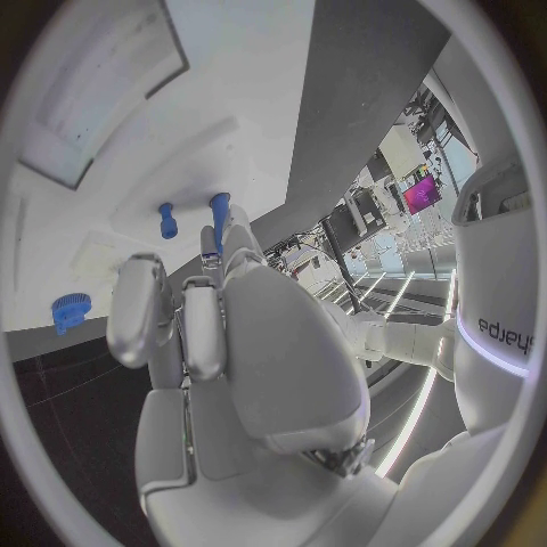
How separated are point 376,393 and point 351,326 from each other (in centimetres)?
300.5

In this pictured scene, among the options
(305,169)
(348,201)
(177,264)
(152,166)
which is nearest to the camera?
(152,166)

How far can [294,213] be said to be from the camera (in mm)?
328

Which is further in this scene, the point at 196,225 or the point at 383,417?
the point at 383,417

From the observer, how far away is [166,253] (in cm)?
16.7

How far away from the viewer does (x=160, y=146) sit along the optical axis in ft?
0.202

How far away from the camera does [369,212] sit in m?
1.105

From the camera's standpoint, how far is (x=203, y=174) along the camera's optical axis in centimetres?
10.1

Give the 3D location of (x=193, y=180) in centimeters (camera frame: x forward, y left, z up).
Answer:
(9.9, 5.6, 5.5)

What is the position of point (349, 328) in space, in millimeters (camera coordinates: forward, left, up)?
(362, -211, -118)

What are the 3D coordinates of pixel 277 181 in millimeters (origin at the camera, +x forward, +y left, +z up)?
(172, -11, 87)

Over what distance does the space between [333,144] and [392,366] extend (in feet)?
11.621

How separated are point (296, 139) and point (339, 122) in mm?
52

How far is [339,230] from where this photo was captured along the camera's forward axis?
1.181 m

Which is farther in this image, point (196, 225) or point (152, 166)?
point (196, 225)

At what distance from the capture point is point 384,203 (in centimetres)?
211.6

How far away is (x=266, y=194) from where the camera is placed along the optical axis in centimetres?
18.4

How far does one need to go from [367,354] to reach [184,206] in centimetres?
48.6

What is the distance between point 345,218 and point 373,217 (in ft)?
0.799

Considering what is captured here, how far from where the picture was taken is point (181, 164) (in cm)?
8.1

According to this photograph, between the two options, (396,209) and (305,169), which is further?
(396,209)

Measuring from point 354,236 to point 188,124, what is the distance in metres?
1.317

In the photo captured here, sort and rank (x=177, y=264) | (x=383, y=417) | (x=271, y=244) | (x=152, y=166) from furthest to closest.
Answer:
(x=383, y=417), (x=271, y=244), (x=177, y=264), (x=152, y=166)
